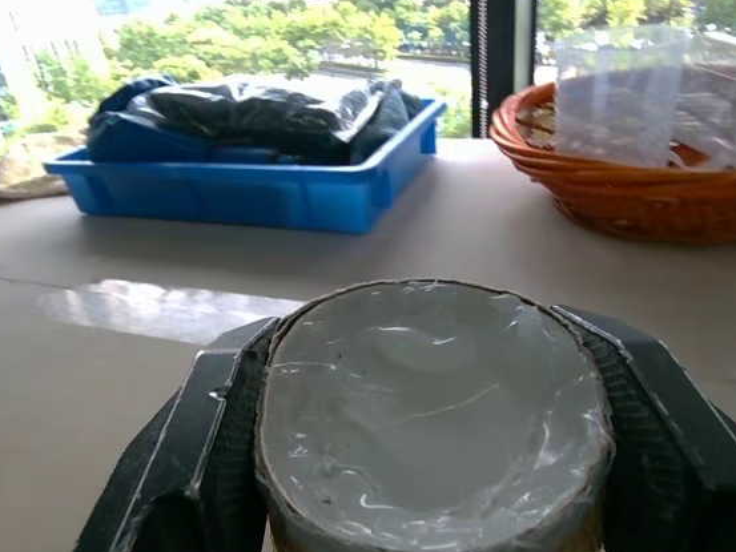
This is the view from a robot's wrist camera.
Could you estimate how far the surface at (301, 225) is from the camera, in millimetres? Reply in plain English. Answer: The distance between the lens and the surface at (301, 225) is 430 millimetres.
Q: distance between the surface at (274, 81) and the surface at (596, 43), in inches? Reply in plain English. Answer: As the crow flies, the surface at (274, 81) to the surface at (596, 43) is 10.4 inches.
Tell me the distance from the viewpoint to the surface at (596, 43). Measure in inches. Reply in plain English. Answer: The surface at (596, 43) sits 14.8 inches from the camera.
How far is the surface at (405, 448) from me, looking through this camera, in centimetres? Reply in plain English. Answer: From where the picture was taken, the surface at (405, 448) is about 7.0 centimetres away.
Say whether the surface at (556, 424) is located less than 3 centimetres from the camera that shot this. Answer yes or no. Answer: No.
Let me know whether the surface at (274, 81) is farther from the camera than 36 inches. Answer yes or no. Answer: No.
